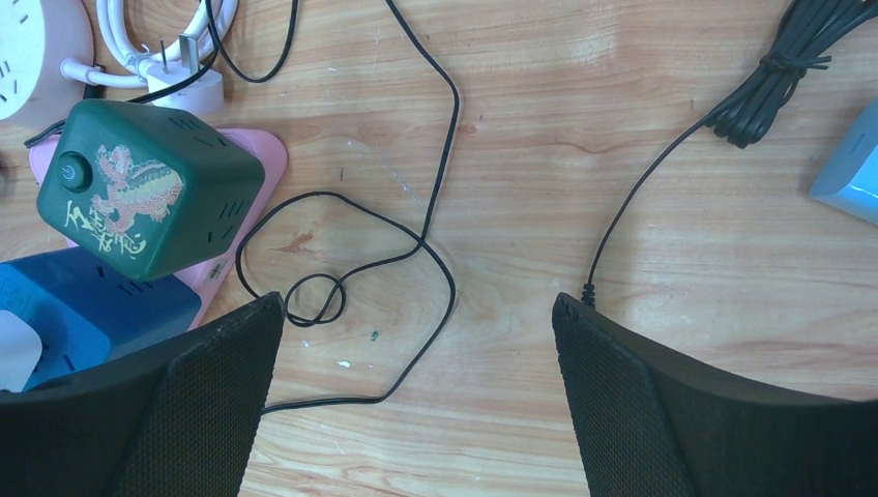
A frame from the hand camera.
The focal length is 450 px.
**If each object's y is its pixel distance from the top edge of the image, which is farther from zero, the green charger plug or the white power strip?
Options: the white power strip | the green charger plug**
the green charger plug

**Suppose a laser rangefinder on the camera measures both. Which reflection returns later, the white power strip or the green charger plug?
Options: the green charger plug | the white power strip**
the white power strip

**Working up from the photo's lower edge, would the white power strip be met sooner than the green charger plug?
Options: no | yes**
no

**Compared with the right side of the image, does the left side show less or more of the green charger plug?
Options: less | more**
more

